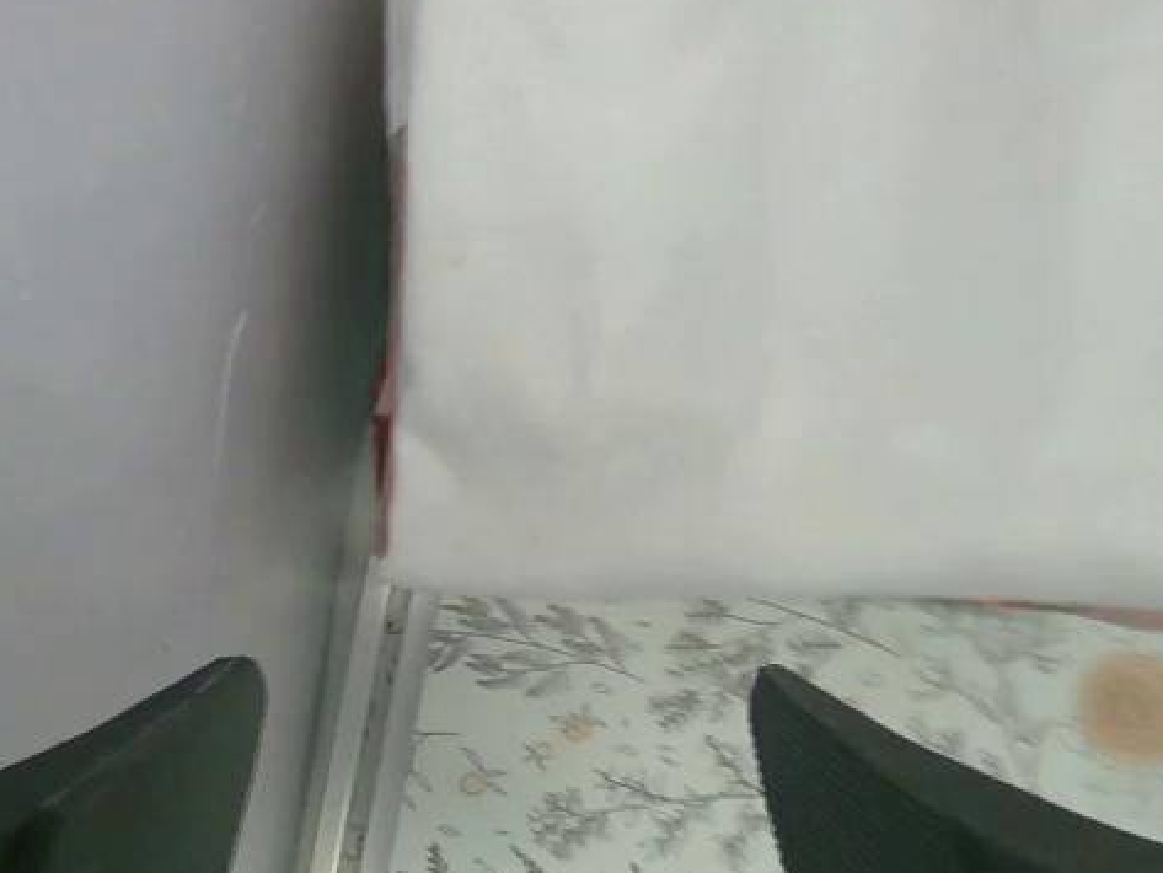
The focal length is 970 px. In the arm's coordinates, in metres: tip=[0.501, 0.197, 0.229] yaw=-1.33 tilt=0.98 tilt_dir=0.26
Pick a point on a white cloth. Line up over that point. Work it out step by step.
White cloth: pixel (824, 279)
Where the gripper would land: (528, 670)
Offset right in the image ≈ 0.076 m
Offset up in the image ≈ 0.097 m
Image right, in the arm's axes = (cos(yaw), sin(yaw)) = (cos(-1.33), sin(-1.33)) = (0.238, -0.971)
Image up, in the arm's axes = (-sin(yaw), cos(yaw)) = (0.971, 0.238)
Move = offset right × image right + offset up × image up = 0.076 × (0.238, -0.971) + 0.097 × (0.971, 0.238) = (0.112, -0.051) m
Target = tip + move = (0.501, 0.197) + (0.112, -0.051) = (0.613, 0.146) m
Length of the move = √(0.112² + (-0.051)²) = 0.123 m
Lined up before the move (within 0.02 m)? 0.123 ≥ 0.02, so no
